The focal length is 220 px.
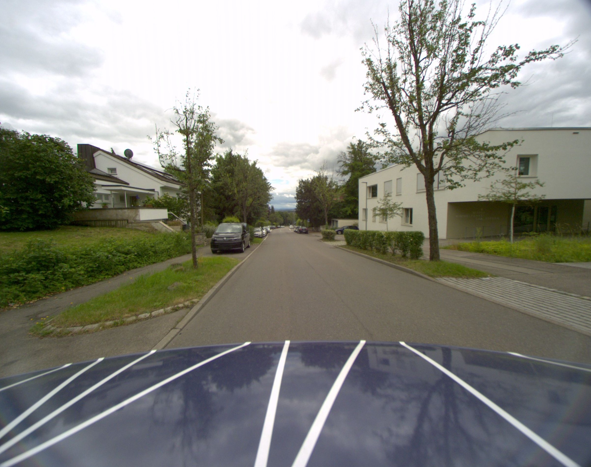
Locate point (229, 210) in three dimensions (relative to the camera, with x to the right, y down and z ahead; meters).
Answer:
(-10.32, -3.56, 34.10)

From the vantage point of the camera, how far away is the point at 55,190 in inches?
423

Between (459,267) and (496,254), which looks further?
(496,254)

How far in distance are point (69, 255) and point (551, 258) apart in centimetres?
1697

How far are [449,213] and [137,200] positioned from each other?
1118 inches

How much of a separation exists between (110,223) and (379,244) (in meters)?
16.5

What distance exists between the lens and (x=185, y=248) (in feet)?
43.0

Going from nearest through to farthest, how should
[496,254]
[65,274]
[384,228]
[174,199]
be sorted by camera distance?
[65,274] → [496,254] → [174,199] → [384,228]

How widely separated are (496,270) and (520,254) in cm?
243

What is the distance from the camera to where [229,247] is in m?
12.3

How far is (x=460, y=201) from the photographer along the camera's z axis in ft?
56.9

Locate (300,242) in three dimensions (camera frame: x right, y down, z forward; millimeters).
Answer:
(494, 863, 22649)

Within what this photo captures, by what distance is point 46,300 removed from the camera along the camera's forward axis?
532 centimetres

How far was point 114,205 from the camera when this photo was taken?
19493 mm

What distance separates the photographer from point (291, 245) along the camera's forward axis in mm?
18582

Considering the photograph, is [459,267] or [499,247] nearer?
[459,267]

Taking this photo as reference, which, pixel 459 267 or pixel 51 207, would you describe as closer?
pixel 459 267

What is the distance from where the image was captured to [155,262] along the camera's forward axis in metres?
9.79

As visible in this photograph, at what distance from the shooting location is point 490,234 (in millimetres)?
19078

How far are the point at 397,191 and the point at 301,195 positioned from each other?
24.8m

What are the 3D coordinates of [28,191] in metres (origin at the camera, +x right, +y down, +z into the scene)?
(-12.71, -2.01, 10.12)

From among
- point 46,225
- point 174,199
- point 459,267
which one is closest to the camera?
point 459,267

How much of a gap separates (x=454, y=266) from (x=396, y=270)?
111 inches
